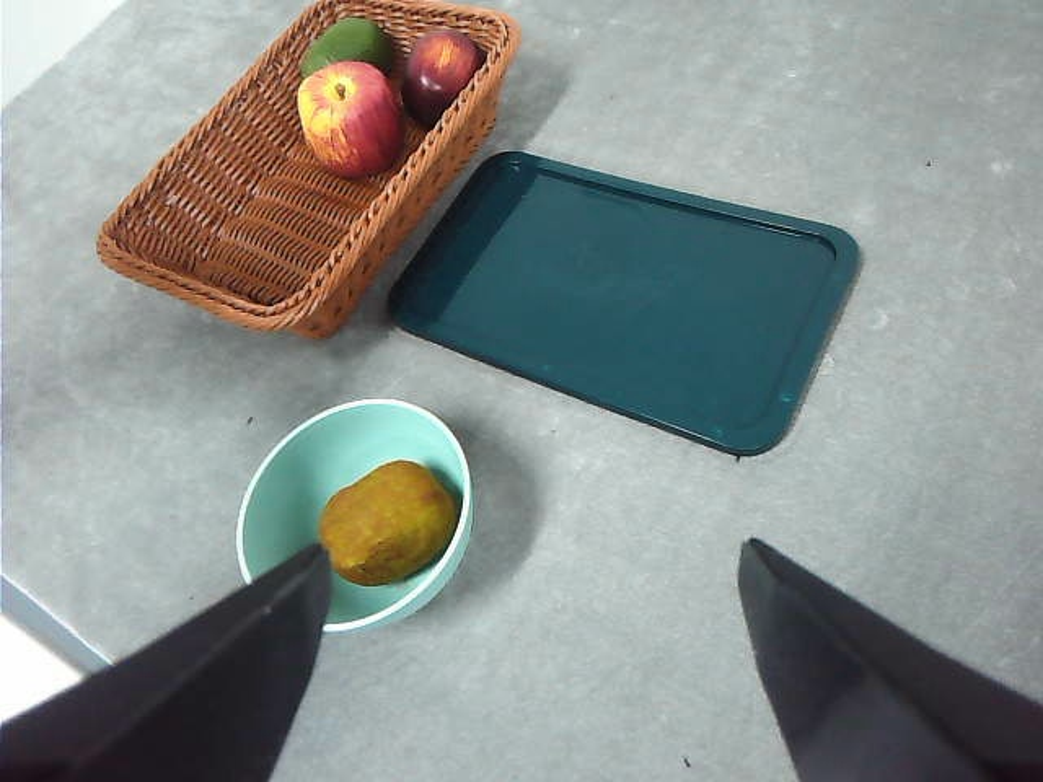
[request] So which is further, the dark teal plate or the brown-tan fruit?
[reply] The dark teal plate.
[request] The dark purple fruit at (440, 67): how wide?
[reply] 60 mm.
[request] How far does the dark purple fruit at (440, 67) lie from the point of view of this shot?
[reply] 503 mm.
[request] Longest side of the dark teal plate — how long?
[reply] 269 mm.
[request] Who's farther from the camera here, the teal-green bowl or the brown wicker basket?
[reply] The brown wicker basket.
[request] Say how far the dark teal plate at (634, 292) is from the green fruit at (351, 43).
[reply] 288 mm.
